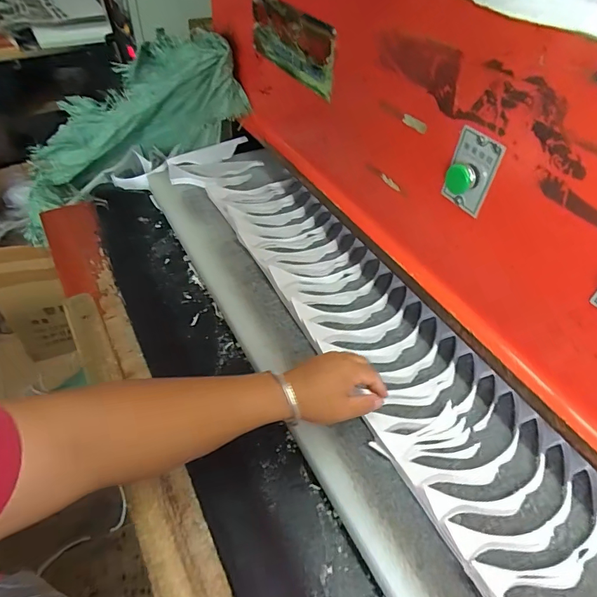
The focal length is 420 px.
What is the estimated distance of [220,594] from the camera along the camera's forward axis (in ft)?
1.426

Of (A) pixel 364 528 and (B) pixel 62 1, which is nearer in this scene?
(A) pixel 364 528

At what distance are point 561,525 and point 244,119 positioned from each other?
2.951ft

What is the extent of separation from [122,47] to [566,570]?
59.01 inches

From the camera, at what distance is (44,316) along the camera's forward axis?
1.530m

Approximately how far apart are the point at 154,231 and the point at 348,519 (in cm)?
62.1

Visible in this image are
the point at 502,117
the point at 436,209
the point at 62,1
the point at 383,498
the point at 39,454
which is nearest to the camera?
the point at 39,454

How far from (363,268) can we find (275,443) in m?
0.339

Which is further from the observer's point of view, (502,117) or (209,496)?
(209,496)

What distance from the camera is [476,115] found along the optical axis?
0.470m

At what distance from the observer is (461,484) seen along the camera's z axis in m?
0.502

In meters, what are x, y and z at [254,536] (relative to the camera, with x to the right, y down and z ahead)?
(-0.050, 0.271, 0.483)

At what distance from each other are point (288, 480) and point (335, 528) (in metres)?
0.078

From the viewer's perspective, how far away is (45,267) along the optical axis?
133.6cm

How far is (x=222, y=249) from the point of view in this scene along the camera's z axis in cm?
77.3

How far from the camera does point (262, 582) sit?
1.473 ft

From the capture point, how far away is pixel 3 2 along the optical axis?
1400 millimetres

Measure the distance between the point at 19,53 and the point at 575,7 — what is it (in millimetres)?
1504

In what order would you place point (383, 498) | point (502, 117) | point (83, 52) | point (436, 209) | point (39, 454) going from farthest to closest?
1. point (83, 52)
2. point (436, 209)
3. point (383, 498)
4. point (502, 117)
5. point (39, 454)

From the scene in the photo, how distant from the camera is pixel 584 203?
405mm

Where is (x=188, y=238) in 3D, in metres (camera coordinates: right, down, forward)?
(-0.211, -0.115, 0.811)

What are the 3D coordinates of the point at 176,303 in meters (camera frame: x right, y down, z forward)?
(-0.205, 0.008, 0.711)

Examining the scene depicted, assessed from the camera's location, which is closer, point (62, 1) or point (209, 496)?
point (209, 496)
